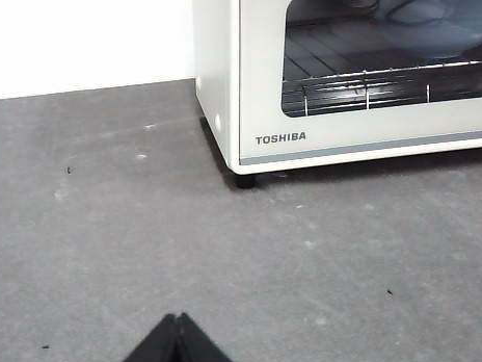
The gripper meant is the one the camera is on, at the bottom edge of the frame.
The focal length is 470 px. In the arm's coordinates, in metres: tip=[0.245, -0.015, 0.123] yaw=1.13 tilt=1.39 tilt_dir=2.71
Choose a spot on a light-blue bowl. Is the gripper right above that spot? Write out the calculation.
Light-blue bowl: pixel (434, 25)
Where the gripper would land: below the image
Error right in the image ≈ 0.193 m
Error up in the image ≈ 0.288 m
Image right, in the arm's axes = (cos(yaw), sin(yaw)) = (cos(1.13), sin(1.13)) = (0.427, 0.904)
Image up, in the arm's axes = (-sin(yaw), cos(yaw)) = (-0.904, 0.427)
Move = error right × image right + error up × image up = 0.193 × (0.427, 0.904) + 0.288 × (-0.904, 0.427) = (-0.178, 0.297) m
Goal = tip + move = (0.245, -0.015) + (-0.178, 0.297) = (0.067, 0.282) m
Length of the move = √((-0.178)² + 0.297²) = 0.346 m
Lined up (within 0.02 m)? 0.346 ≥ 0.02, so no
